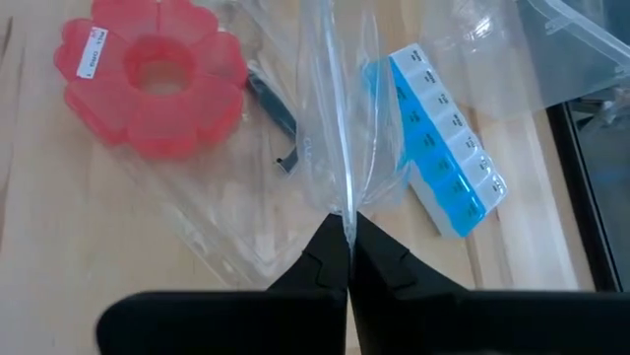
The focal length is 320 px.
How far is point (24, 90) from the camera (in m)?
0.222
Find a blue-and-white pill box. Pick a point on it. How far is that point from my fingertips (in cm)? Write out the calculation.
Where the fingertips would meet: pixel (345, 230), depth ≈ 10.9 cm
Blue-and-white pill box: pixel (456, 180), depth ≈ 31.2 cm
Ahead = object depth - fingertip depth = 31.2 - 10.9 = 20.3 cm
Right of the fingertips ≈ 12.9 cm
Down from the fingertips ≈ -1.3 cm
Distance = √(ahead² + right² + down²) = √(20.3² + 12.9² + (-1.3)²) = 24.1 cm
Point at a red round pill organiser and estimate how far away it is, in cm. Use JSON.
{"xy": [152, 47], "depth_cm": 23.6}
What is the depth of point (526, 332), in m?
0.036
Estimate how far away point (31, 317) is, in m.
0.196
